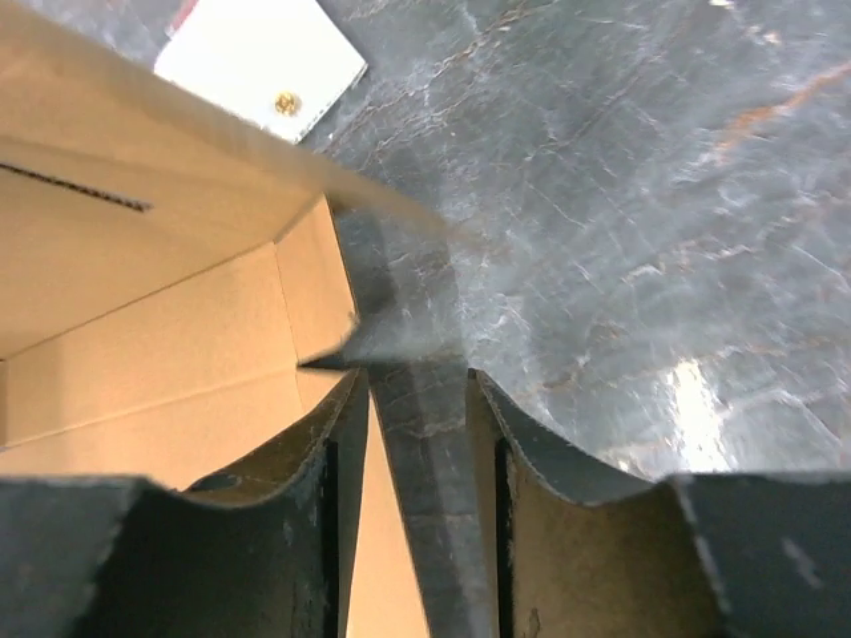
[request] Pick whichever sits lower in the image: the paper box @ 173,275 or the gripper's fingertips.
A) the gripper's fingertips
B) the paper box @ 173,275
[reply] A) the gripper's fingertips
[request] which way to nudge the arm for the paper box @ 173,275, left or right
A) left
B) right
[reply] A) left
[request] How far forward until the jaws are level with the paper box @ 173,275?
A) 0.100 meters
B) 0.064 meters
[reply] A) 0.100 meters
